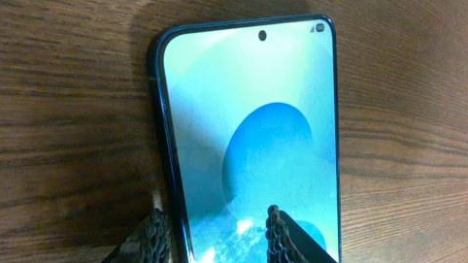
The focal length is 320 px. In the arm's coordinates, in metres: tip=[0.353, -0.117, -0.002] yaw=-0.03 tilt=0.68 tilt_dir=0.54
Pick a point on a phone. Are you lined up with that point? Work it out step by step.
Phone: pixel (242, 73)
Where the gripper would land if lowered straight down: (209, 222)
Error right in the picture ≈ 0.012 m
Error up in the picture ≈ 0.046 m
Picture right, in the arm's axes = (cos(yaw), sin(yaw)) = (cos(-0.03), sin(-0.03)) = (1.000, -0.030)
Picture up, in the arm's axes = (-sin(yaw), cos(yaw)) = (0.030, 1.000)
Move = error right × picture right + error up × picture up = 0.012 × (1.000, -0.030) + 0.046 × (0.030, 1.000) = (0.013, 0.046) m
Goal = tip + move = (0.353, -0.117) + (0.013, 0.046) = (0.366, -0.071) m
Distance to move = √(0.013² + 0.046²) = 0.048 m
Lined up (within 0.02 m)? 0.048 ≥ 0.02, so no
